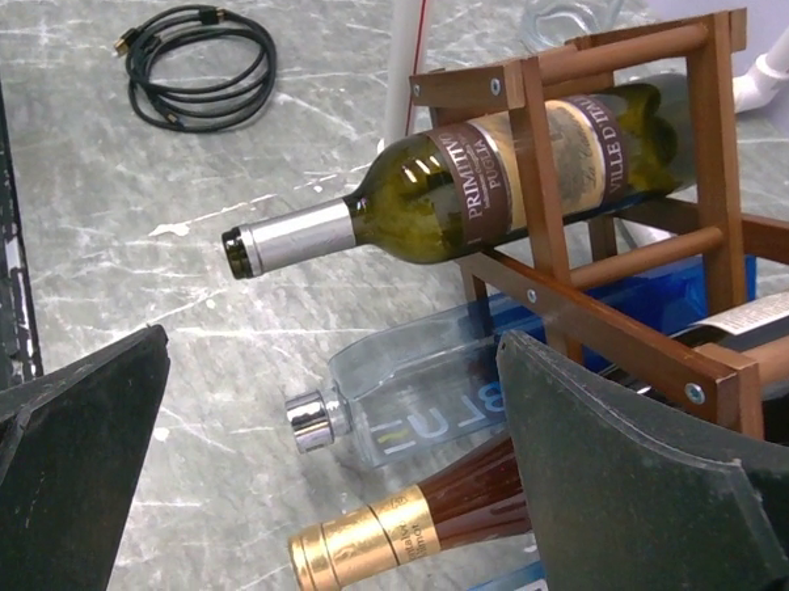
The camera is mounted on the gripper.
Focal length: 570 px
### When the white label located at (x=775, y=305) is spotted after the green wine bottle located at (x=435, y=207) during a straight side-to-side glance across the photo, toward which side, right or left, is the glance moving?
Right

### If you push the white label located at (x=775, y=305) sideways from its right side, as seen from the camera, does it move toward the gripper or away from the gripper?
Toward the gripper

